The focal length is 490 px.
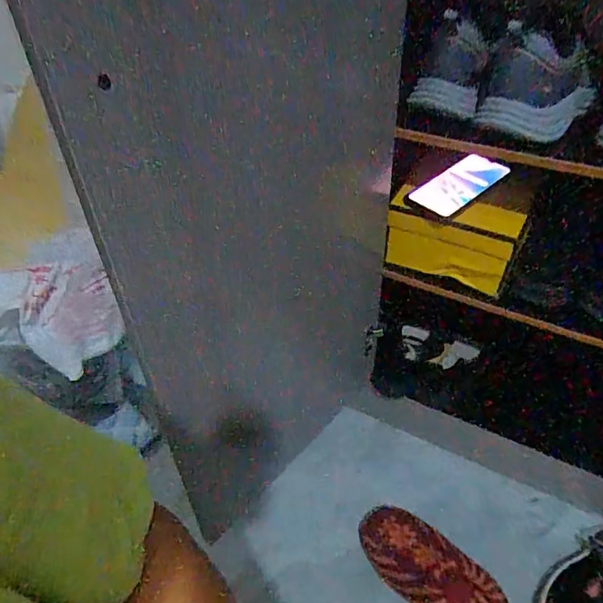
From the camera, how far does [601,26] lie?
0.470 m

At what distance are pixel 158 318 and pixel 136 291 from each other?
7.1cm

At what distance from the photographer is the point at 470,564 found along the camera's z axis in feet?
2.100

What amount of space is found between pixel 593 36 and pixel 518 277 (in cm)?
31.0

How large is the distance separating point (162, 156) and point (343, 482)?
64.2 centimetres

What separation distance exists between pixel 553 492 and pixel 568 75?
0.609 m

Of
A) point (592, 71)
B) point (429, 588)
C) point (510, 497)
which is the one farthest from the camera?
point (510, 497)

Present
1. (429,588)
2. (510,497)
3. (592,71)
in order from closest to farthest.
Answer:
(592,71) < (429,588) < (510,497)

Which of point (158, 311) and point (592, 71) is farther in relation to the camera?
point (158, 311)

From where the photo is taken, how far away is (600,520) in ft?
2.397

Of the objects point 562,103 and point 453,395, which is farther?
point 453,395

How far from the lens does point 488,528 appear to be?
2.473ft

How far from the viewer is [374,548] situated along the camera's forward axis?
2.218 feet

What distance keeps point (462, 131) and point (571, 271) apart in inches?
9.57

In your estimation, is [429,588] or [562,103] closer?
[562,103]

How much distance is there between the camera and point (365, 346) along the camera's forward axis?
33.51 inches

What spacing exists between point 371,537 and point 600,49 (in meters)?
0.648

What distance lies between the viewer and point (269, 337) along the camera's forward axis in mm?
790

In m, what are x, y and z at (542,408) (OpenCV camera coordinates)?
(0.375, 0.167, 0.765)

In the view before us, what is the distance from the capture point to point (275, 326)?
788mm

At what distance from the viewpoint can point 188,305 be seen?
2.180 ft

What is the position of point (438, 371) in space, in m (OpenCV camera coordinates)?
(0.230, 0.117, 0.825)

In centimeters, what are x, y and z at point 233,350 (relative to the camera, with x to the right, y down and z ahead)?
(-10.5, 7.5, 75.8)
